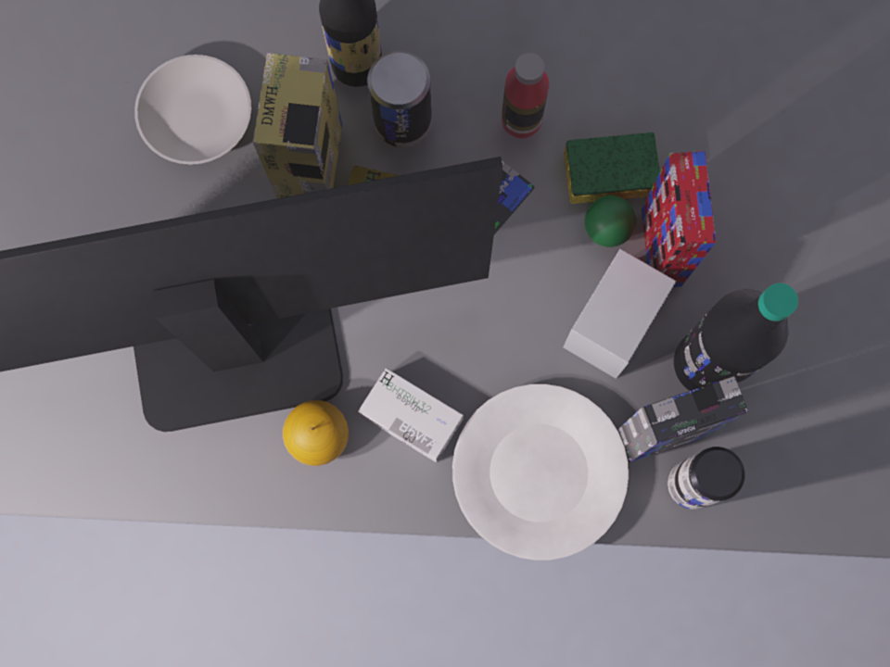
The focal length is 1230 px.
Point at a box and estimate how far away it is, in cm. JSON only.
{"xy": [681, 419], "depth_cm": 115.2}
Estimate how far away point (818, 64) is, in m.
1.420
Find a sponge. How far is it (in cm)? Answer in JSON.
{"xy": [611, 167], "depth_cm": 135.9}
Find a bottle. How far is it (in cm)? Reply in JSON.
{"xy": [525, 96], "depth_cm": 129.5}
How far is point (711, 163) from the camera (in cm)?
139.6
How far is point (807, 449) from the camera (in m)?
1.329
